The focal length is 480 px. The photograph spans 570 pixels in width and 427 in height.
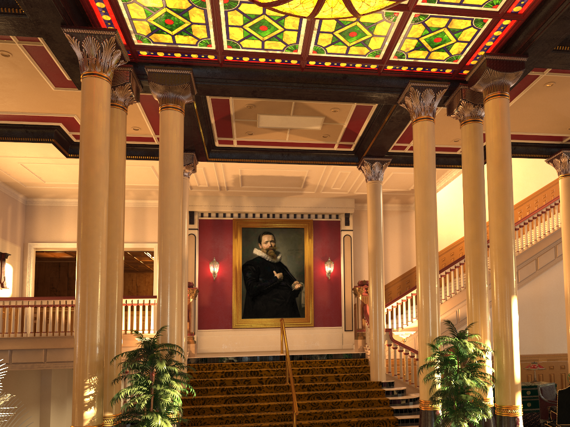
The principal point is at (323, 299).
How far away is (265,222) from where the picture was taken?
15317 millimetres

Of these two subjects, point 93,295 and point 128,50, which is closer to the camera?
point 93,295

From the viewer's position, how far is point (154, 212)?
1515cm

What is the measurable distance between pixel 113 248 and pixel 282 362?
5134 millimetres

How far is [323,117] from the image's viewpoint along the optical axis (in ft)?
30.9

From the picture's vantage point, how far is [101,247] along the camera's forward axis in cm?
611

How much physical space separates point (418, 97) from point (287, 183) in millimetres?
6614

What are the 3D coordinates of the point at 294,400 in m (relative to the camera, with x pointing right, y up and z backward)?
(-0.49, -1.78, -8.54)

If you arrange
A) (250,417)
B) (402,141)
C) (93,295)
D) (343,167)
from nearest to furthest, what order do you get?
(93,295) → (250,417) → (402,141) → (343,167)

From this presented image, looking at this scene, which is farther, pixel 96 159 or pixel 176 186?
pixel 176 186

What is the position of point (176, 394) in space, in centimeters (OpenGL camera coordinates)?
(-176, -115, -585)

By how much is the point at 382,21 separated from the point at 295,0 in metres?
1.65

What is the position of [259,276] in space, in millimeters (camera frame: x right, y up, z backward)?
(-2004, 724, -15210)

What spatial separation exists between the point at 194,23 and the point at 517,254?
952 centimetres

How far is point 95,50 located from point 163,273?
299 centimetres

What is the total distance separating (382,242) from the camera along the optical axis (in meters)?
10.8

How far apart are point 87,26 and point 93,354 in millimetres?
4363

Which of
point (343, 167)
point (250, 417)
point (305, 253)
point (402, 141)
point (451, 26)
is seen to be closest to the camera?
point (451, 26)

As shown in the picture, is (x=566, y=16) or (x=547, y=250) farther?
(x=547, y=250)

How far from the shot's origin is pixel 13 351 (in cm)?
1076

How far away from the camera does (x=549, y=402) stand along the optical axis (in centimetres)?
906

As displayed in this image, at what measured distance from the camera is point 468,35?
273 inches

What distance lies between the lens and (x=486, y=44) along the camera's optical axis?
23.4 ft
